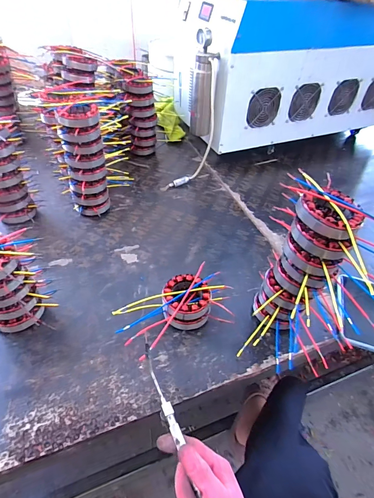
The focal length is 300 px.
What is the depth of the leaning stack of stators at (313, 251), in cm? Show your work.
Endpoints: (339, 204), (284, 330)
Real size ≈ 22.7 cm
Apparent size = sqrt((339 - 284)^2 + (330 - 204)^2) = 137 px
Distance = focal length * real size / apparent size = 300 * 22.7 / 137 = 49.7 cm
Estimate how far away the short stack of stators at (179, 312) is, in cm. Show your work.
Endpoints: (116, 333), (229, 286)
Real size ≈ 22.0 cm
Apparent size = sqrt((229 - 116)^2 + (333 - 286)^2) = 122 px
Distance = focal length * real size / apparent size = 300 * 22.0 / 122 = 54.1 cm
